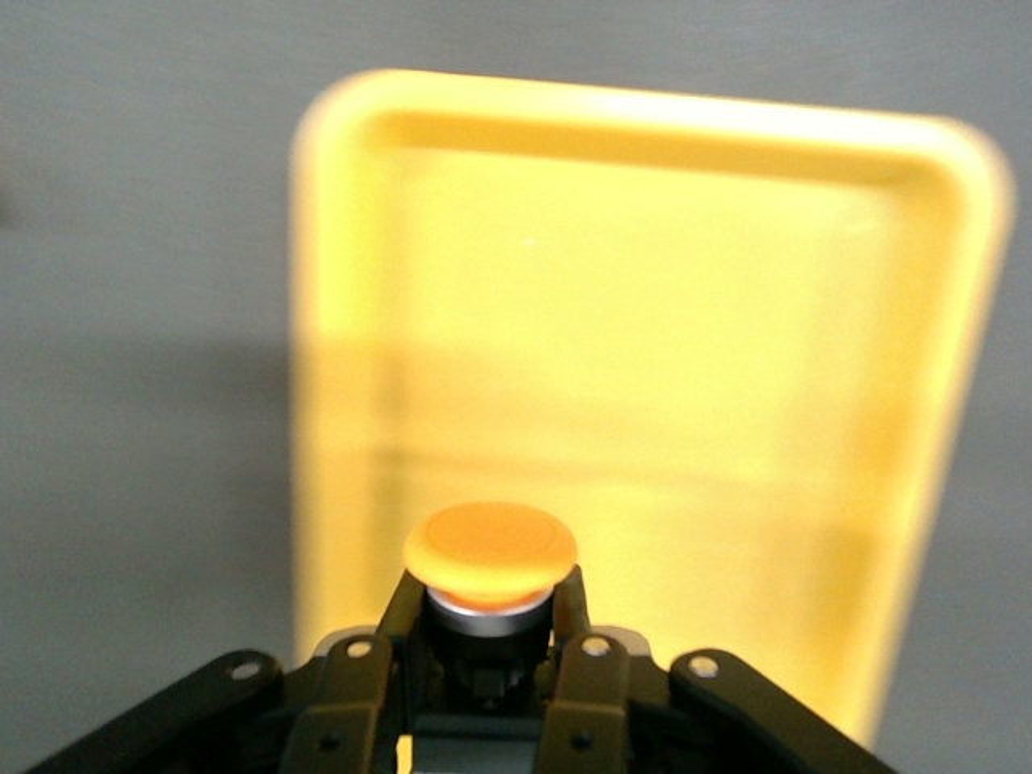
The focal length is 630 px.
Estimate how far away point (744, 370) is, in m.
0.277
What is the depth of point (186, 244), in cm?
27.2
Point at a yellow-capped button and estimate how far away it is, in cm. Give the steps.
Pixel: (489, 555)
Edge pixels: (405, 557), (576, 557)
Apparent span = 576 - 405 = 171 px
True span ≈ 3.7 cm
Distance = focal length * true span / apparent span = 630 * 3.7 / 171 = 13.6 cm
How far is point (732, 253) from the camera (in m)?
0.265
